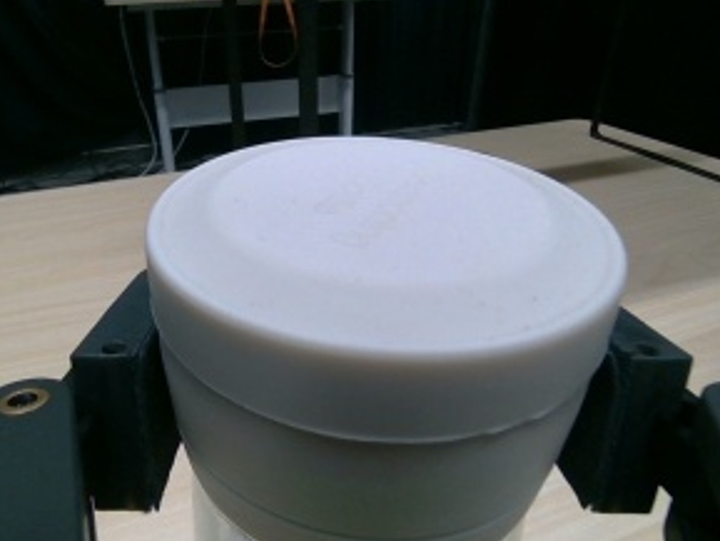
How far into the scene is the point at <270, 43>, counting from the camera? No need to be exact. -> About 183 centimetres.
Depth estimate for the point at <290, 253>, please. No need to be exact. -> About 6 centimetres.
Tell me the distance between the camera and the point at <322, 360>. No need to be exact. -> About 5 centimetres.
